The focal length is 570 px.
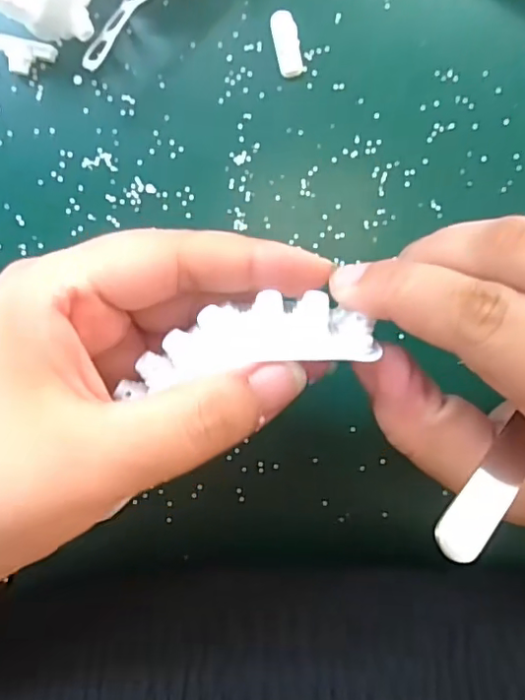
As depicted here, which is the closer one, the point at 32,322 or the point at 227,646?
the point at 32,322

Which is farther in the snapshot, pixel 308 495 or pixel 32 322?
pixel 308 495

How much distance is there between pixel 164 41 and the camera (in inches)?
8.67

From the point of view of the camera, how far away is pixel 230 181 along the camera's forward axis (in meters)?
0.224

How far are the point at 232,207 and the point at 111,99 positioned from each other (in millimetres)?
63

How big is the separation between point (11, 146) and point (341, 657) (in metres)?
0.223

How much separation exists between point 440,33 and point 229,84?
0.084 metres

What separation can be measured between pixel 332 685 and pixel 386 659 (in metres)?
0.020

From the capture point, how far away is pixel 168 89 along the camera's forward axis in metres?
0.221

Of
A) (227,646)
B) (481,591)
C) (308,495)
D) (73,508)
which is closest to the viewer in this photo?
(73,508)

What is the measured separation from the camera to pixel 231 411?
140mm

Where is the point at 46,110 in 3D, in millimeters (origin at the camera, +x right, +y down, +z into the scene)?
(-85, -94, 221)

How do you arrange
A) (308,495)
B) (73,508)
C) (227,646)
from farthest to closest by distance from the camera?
(308,495), (227,646), (73,508)

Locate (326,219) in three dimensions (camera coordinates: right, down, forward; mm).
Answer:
(25, -52, 227)

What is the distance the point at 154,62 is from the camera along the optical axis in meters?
0.220

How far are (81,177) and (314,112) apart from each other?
0.095 meters

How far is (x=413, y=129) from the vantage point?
225 millimetres

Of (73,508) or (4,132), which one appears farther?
(4,132)

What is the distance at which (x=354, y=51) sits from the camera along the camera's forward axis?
222 millimetres

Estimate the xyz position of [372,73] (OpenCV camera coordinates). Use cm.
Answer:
(4.3, -10.7, 22.3)

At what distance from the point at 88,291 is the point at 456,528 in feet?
0.347

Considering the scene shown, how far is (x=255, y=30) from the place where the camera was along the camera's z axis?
22.0cm

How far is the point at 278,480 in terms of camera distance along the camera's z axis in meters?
0.234
